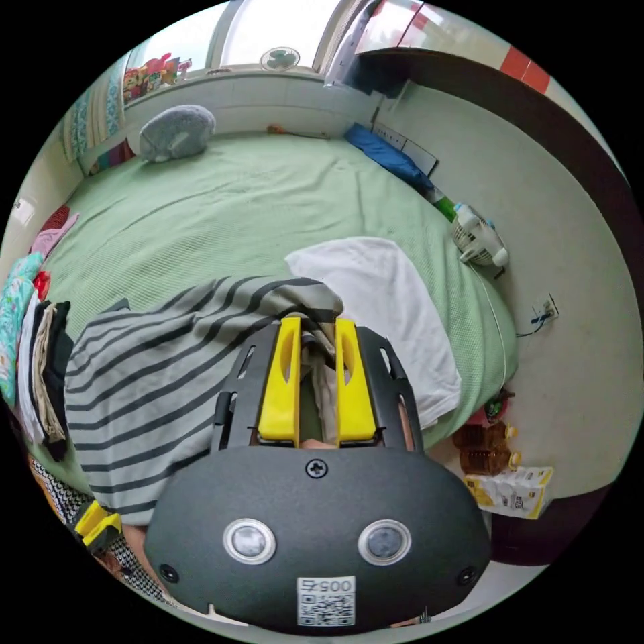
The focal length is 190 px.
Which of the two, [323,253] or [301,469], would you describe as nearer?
[301,469]

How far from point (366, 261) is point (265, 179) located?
49.3 cm

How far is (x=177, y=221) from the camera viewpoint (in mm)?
339

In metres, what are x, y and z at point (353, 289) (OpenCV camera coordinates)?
(0.047, -0.056, 0.287)

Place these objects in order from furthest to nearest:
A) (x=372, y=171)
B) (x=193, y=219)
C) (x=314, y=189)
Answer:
(x=372, y=171)
(x=314, y=189)
(x=193, y=219)

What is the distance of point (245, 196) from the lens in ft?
1.41

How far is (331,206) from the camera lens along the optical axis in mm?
473

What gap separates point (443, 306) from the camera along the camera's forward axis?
40.7cm

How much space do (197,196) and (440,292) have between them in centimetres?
74.8

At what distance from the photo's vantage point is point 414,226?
536 millimetres

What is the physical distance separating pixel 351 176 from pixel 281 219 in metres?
0.44

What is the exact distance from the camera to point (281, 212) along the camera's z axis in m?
0.42

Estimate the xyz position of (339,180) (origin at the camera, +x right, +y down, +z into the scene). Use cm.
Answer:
(5.8, -53.0, 56.8)

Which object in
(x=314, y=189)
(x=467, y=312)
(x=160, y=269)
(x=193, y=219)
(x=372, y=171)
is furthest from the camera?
(x=372, y=171)

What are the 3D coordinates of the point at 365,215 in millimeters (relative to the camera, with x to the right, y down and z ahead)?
(125, -329, 496)

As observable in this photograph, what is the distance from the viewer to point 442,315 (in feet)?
1.30

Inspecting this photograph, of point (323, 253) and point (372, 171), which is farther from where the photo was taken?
point (372, 171)

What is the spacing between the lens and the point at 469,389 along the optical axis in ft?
1.16

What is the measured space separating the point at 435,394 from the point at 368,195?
25.41 inches

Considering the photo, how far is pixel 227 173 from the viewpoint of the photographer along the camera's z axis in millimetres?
494

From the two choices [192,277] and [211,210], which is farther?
[211,210]

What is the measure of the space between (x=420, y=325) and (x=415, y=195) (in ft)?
2.36

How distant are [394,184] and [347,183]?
273 mm
